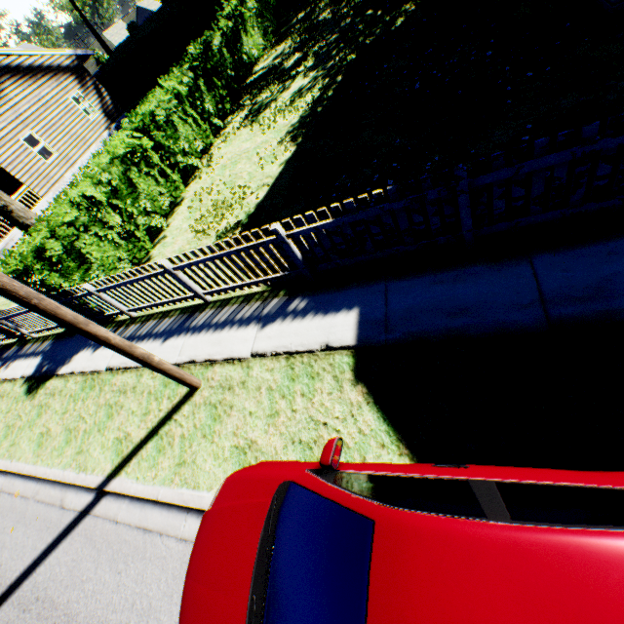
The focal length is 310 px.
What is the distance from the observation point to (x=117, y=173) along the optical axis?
835 centimetres

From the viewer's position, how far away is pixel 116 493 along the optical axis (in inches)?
194

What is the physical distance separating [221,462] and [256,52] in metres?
19.4

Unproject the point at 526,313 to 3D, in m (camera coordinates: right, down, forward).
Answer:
(2.41, 0.02, 3.49)

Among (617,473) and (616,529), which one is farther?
(617,473)

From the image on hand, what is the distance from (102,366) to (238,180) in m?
6.24

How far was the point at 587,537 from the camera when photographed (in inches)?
53.1

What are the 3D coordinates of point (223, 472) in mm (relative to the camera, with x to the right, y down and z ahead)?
(-1169, 2125, 4133)

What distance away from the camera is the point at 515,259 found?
12.8 feet

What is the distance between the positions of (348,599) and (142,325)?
22.8 feet

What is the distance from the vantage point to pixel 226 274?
5824mm

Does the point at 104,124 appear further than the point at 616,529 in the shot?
Yes

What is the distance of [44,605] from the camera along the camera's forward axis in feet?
14.4

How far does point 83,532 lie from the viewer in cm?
480

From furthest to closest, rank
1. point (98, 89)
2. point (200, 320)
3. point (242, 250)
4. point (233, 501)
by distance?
point (98, 89) > point (200, 320) > point (242, 250) > point (233, 501)

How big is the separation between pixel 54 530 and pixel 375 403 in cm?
574

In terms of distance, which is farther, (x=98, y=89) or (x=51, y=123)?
(x=98, y=89)

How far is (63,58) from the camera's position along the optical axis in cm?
2019

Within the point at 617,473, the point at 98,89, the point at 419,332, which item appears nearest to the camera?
the point at 617,473

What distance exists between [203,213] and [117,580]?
837 centimetres

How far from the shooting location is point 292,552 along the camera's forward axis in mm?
2174

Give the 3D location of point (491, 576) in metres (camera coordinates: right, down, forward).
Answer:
(0.81, 1.20, 1.41)

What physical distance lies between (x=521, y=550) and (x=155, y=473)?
15.7 ft
